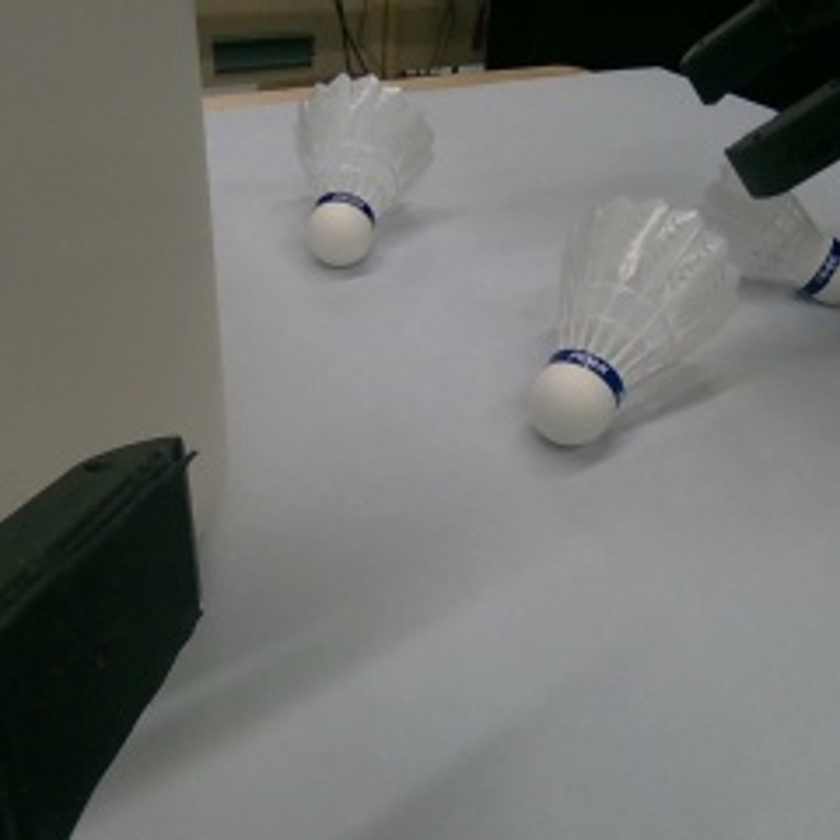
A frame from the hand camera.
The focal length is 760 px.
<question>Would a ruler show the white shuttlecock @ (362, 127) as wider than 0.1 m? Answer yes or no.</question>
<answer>no</answer>
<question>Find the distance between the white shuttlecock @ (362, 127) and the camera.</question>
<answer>About 12.4 in.</answer>
